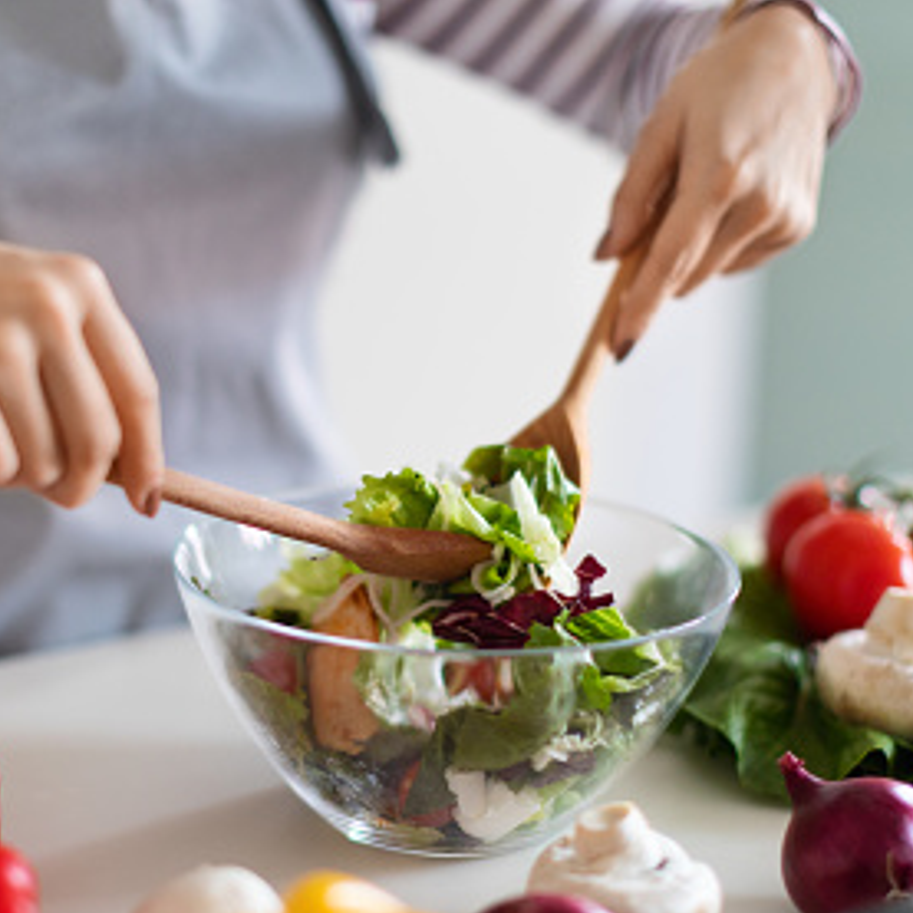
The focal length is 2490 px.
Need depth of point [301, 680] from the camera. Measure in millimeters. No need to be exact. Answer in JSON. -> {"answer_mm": 894}
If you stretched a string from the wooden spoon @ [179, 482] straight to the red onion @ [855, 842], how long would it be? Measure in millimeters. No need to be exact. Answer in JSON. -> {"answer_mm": 266}
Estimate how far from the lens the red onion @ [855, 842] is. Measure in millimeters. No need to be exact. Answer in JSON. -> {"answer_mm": 855}
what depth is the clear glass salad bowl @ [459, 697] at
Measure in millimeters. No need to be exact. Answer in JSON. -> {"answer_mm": 874}
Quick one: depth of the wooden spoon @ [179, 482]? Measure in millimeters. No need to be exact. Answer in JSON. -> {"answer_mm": 878}
